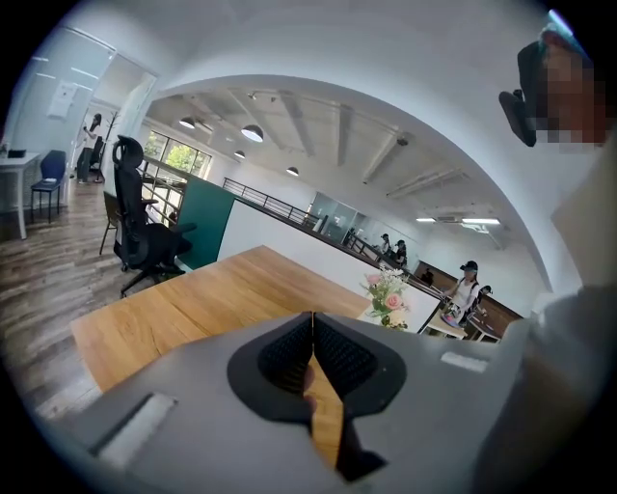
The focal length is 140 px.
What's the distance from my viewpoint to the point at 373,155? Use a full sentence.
From where the picture was taken, the point at 373,155 is about 373.0 centimetres away.

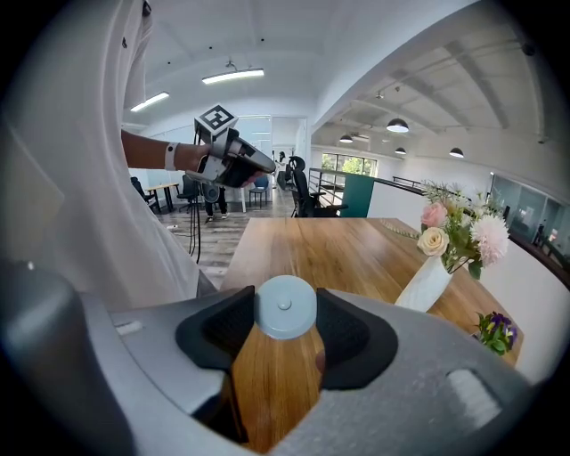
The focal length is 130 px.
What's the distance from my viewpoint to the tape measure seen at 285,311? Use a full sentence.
From where the picture was taken, the tape measure seen at 285,311 is about 8.3 centimetres away.

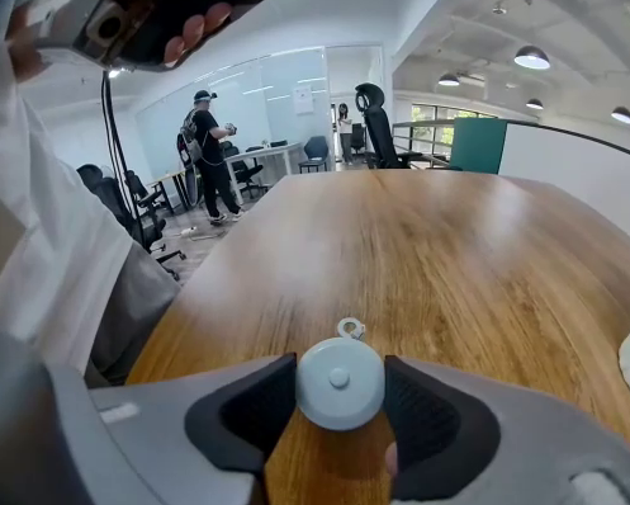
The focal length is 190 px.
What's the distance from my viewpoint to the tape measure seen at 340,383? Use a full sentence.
From where the picture was taken, the tape measure seen at 340,383 is about 7.9 centimetres away.

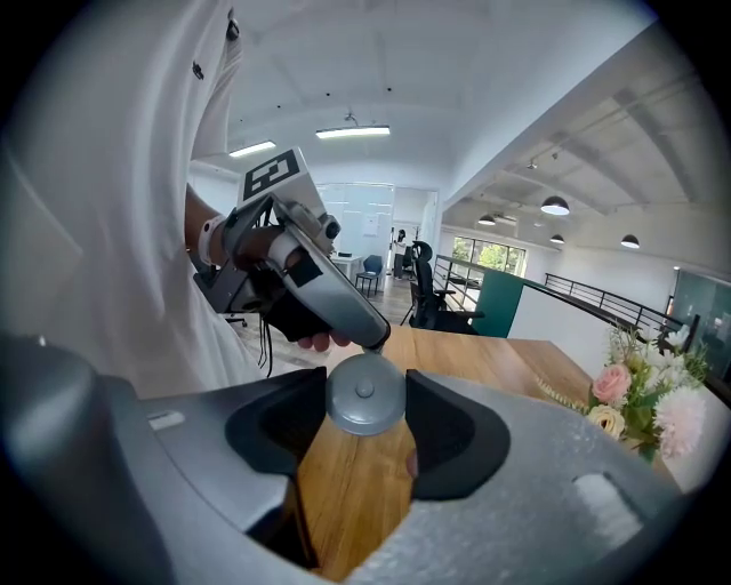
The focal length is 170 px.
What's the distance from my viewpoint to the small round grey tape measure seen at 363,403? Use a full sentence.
From where the picture was taken, the small round grey tape measure seen at 363,403 is about 8.3 centimetres away.

